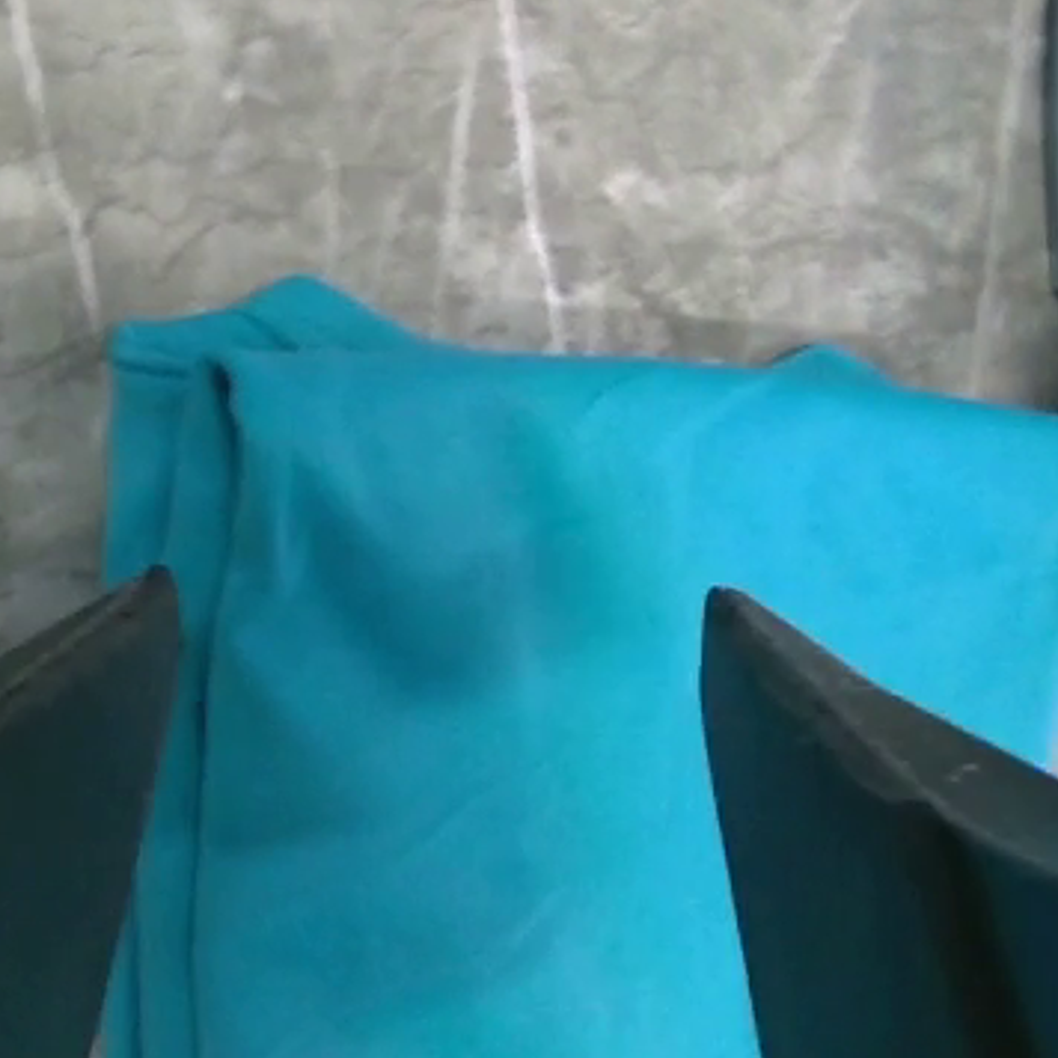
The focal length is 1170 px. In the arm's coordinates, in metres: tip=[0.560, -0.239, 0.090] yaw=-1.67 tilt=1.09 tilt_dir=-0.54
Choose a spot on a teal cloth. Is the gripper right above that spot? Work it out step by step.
Teal cloth: at (432, 937)
Going straight down, the gripper lands at: (319, 597)
Offset right in the picture ≈ 0.026 m
Offset up in the picture ≈ -0.057 m
Picture right, in the arm's axes = (cos(yaw), sin(yaw)) = (cos(-1.67), sin(-1.67)) = (-0.099, -0.995)
Picture up, in the arm's axes = (-sin(yaw), cos(yaw)) = (0.995, -0.099)
Move = offset right × picture right + offset up × picture up = 0.026 × (-0.099, -0.995) + (-0.057) × (0.995, -0.099) = (-0.059, -0.020) m
Target = tip + move = (0.560, -0.239) + (-0.059, -0.020) = (0.501, -0.259) m
Length of the move = √((-0.059)² + (-0.020)²) = 0.062 m
Lined up (within 0.02 m)? 0.062 ≥ 0.02, so no
